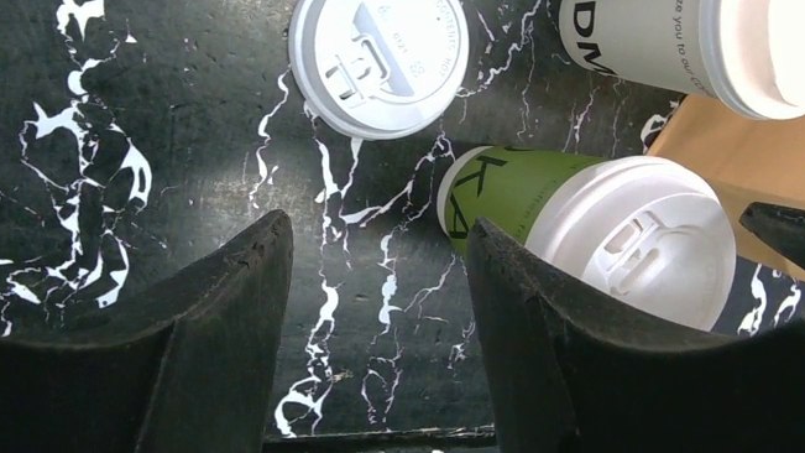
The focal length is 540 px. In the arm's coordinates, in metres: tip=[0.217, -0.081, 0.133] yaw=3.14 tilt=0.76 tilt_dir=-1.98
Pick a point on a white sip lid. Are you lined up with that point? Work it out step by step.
White sip lid: at (801, 1)
Where the gripper would land if lowered straight down: (292, 154)
Offset right in the image ≈ 0.162 m
Offset up in the image ≈ 0.067 m
Image right, in the arm's axes = (cos(yaw), sin(yaw)) = (cos(3.14), sin(3.14)) = (-1.000, 0.002)
Image up, in the arm's axes = (-sin(yaw), cos(yaw)) = (-0.002, -1.000)
Move = offset right × image right + offset up × image up = 0.162 × (-1.000, 0.002) + 0.067 × (-0.002, -1.000) = (-0.162, -0.067) m
Goal = tip + move = (0.217, -0.081) + (-0.162, -0.067) = (0.055, -0.148) m
Length of the move = √((-0.162)² + (-0.067)²) = 0.175 m
Lined up (within 0.02 m)? 0.175 ≥ 0.02, so no
